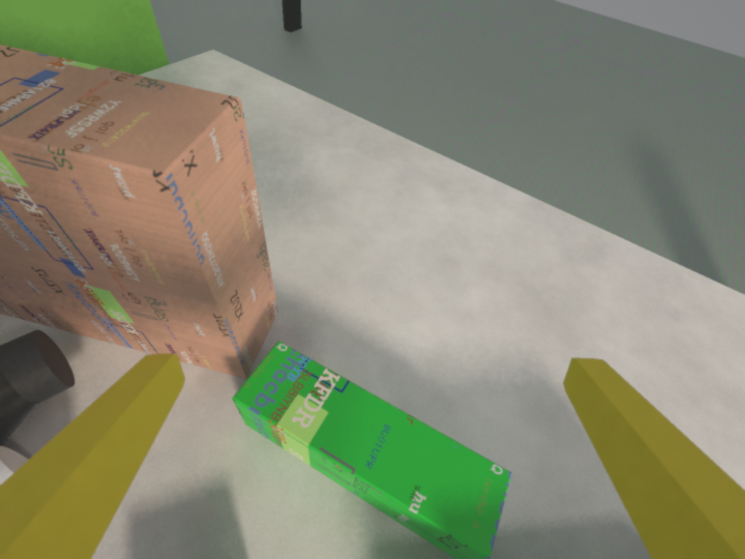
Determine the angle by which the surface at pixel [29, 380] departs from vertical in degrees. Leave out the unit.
36
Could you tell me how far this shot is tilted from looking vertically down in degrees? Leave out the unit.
38
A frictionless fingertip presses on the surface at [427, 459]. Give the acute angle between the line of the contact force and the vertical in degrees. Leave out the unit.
0
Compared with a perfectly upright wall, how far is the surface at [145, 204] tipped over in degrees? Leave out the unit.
0
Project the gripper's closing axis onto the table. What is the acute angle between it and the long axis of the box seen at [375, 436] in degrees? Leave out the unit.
28
